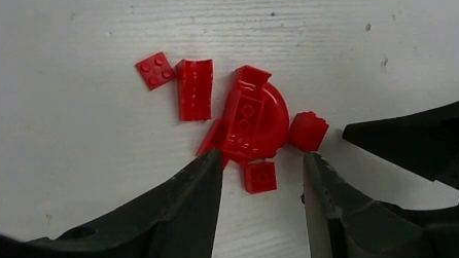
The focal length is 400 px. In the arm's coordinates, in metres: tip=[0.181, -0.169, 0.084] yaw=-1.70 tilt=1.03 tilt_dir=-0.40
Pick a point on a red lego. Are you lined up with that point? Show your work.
Red lego: at (155, 71)
Spot straight below the gripper: (212, 153)
Error right in the picture ~ -0.032 m
Error up in the picture ~ 0.044 m
Picture right, in the arm's axes = (cos(yaw), sin(yaw)) = (cos(-1.70), sin(-1.70)) = (-0.129, -0.992)
Picture up, in the arm's axes = (-sin(yaw), cos(yaw)) = (0.992, -0.129)
Move = error right * picture right + error up * picture up = -0.032 * (-0.129, -0.992) + 0.044 * (0.992, -0.129) = (0.048, 0.026) m
Target = tip + move = (0.181, -0.169) + (0.048, 0.026) = (0.229, -0.143) m
Distance to move = sqrt(0.048**2 + 0.026**2) = 0.055 m
Lined up (within 0.02 m)? 0.055 >= 0.02, so no
